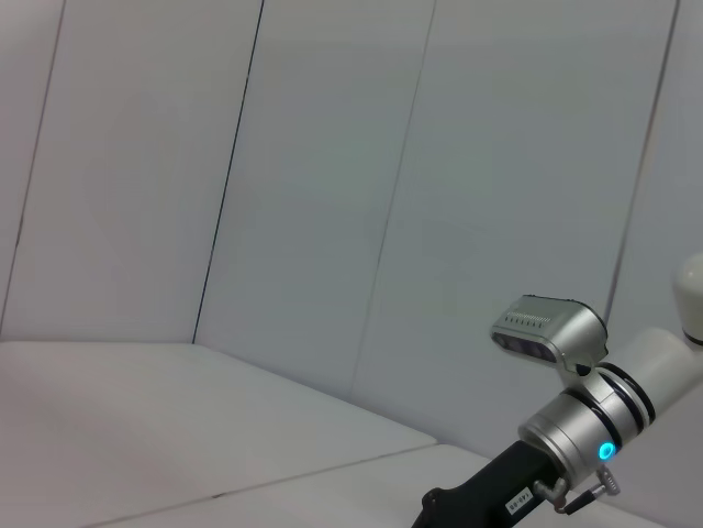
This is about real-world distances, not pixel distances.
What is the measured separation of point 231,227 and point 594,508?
80.4 cm

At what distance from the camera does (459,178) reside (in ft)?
3.467

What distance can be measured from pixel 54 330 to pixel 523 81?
841 millimetres

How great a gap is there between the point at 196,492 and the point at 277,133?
0.791 m

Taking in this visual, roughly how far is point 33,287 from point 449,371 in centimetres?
66.5

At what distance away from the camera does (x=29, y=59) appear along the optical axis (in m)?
0.993

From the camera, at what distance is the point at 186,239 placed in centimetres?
127.7

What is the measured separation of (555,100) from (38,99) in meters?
0.767

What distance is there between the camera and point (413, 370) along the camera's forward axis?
3.520ft

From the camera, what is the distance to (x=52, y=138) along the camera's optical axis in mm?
1041

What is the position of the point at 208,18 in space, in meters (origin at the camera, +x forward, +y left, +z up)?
(1.238, 0.249, 0.459)

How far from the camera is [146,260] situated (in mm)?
1216

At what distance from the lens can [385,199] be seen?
1130 mm

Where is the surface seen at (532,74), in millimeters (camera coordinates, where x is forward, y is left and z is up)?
(1010, -282, 290)

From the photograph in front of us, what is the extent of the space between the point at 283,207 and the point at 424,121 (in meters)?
0.313

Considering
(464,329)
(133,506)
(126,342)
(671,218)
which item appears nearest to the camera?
(133,506)

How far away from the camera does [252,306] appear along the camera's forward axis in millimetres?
1269

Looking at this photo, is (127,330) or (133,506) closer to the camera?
(133,506)

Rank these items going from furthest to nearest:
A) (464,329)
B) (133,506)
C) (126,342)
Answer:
(126,342) > (464,329) > (133,506)

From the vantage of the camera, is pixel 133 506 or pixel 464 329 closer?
pixel 133 506

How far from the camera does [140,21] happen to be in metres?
1.128

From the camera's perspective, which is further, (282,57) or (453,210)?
(282,57)

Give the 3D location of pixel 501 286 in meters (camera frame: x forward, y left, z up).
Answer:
(1.001, -0.235, -0.028)
